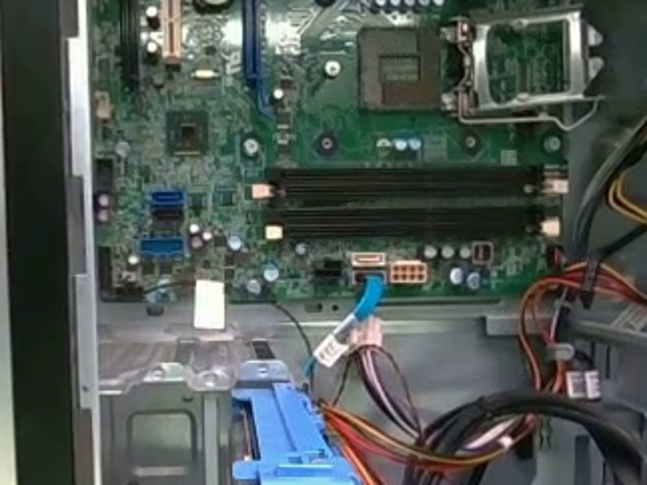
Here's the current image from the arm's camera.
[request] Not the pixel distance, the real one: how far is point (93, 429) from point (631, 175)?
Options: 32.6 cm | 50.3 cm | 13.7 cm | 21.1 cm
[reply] 32.6 cm
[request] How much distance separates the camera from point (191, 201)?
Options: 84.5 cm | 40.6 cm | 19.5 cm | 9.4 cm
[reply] 40.6 cm
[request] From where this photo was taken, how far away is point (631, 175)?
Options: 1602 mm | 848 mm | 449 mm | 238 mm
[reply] 449 mm
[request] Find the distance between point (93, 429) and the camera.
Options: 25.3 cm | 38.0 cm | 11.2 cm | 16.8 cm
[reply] 25.3 cm
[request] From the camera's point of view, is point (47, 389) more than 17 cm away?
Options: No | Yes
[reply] Yes
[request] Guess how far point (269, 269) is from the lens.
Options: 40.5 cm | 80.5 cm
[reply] 40.5 cm
